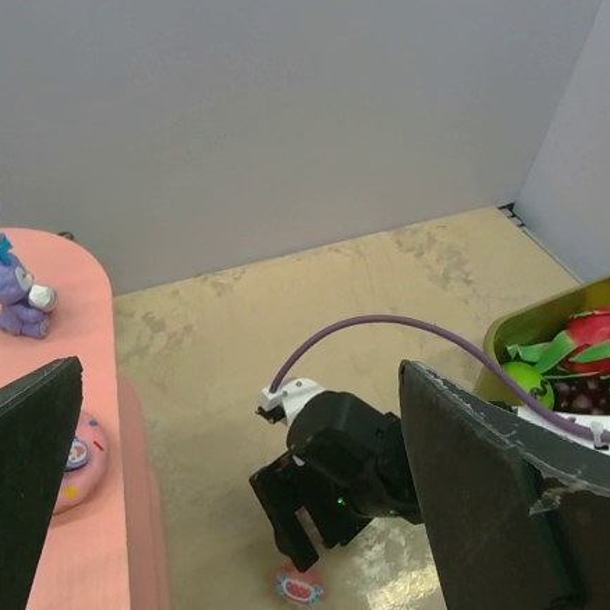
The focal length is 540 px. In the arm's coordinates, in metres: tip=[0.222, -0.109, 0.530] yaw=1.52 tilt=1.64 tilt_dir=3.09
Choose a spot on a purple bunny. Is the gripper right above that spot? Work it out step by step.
Purple bunny: at (6, 283)
Spot straight below the gripper: (243, 578)
Error right in the picture ≈ -0.147 m
Error up in the picture ≈ 0.148 m
Picture right, in the arm's axes = (cos(yaw), sin(yaw)) = (cos(1.52), sin(1.52)) = (0.051, 0.999)
Picture up, in the arm's axes = (-sin(yaw), cos(yaw)) = (-0.999, 0.051)
Move = error right × picture right + error up × picture up = -0.147 × (0.051, 0.999) + 0.148 × (-0.999, 0.051) = (-0.155, -0.139) m
Goal = tip + move = (0.222, -0.109) + (-0.155, -0.139) = (0.067, -0.248) m
Distance to move = √((-0.155)² + (-0.139)²) = 0.208 m
Lined up (within 0.02 m)? 0.208 ≥ 0.02, so no
